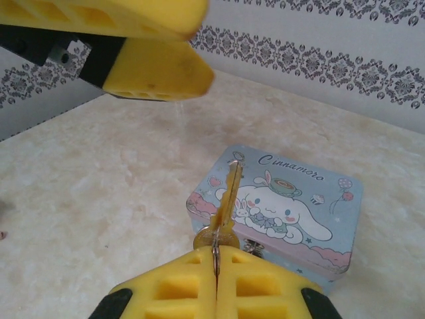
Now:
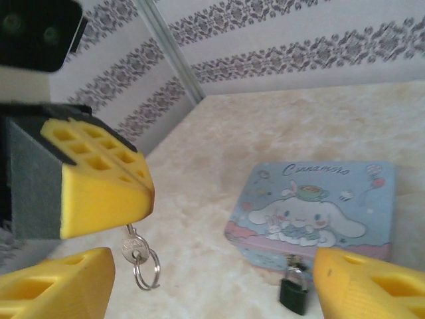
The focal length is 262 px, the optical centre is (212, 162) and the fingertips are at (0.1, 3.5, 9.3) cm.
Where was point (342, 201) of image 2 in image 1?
[313, 204]
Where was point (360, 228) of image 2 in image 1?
[326, 233]
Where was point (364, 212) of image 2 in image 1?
[332, 220]
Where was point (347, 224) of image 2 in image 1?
[315, 227]
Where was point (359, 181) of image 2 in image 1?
[331, 190]
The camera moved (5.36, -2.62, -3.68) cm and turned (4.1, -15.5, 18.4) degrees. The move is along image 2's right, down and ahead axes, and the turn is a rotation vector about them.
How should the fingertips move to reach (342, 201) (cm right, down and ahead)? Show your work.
Match in image 1: (313, 204)
Lens distortion: small
Without the rotation = (313, 204) rotated by (-4.1, 15.5, -18.4) degrees = (421, 179)
Disparity in x = 421 - 342 = 79 px
Pixels from centre = 421 - 212 = 209 px
Depth = (focal length × move right - pixels from centre × move ahead) / disparity = (262 × 5.36 - 209 × (-3.68)) / 79 = (1404.32 - (-769.12)) / 79 = 2173.44 / 79 = 27.5 cm
Right of the camera = (x - centre x) × depth / focal length = (342 - 212) × 27.5 / 262 = 13.6 cm
Down from the camera = (y - centre y) × depth / focal length = (201 - 162) × 27.5 / 262 = 4.1 cm
From the fingertips = (right, down, depth) - fingertips = (13.6, 4.1, 27.5) - (0.1, 3.5, 9.3) = (13.5, 0.6, 18.2) cm
Between the fingers? no
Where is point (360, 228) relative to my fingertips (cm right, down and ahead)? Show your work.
Match in image 1: (326, 233)
Lens distortion: small
Without the rotation = (326, 233) rotated by (-4.1, 15.5, -18.4) degrees = (452, 208)
Disparity in x = 452 - 360 = 92 px
Pixels from centre = 452 - 212 = 240 px
Depth = (focal length × move right - pixels from centre × move ahead) / disparity = (262 × 5.36 - 240 × (-3.68)) / 92 = (1404.32 - (-883.2)) / 92 = 2287.52 / 92 = 24.9 cm
Right of the camera = (x - centre x) × depth / focal length = (360 - 212) × 24.9 / 262 = 14.1 cm
Down from the camera = (y - centre y) × depth / focal length = (228 - 162) × 24.9 / 262 = 6.3 cm
From the fingertips = (right, down, depth) - fingertips = (14.1, 6.3, 24.9) - (0.1, 3.5, 9.3) = (14.0, 2.8, 15.6) cm
Between the fingers? no
